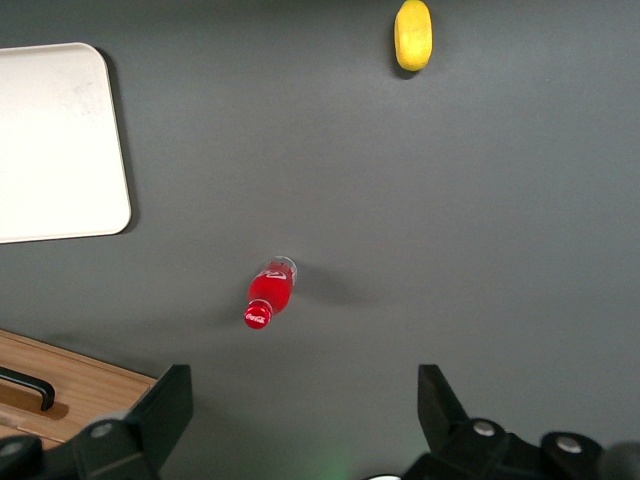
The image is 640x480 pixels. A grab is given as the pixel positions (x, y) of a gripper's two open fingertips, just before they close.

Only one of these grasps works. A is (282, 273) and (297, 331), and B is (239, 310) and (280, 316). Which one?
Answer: B

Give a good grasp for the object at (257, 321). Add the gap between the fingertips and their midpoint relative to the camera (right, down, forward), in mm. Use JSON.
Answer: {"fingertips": [[236, 299], [286, 309]], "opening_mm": 61, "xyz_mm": [-74, 76, 456]}

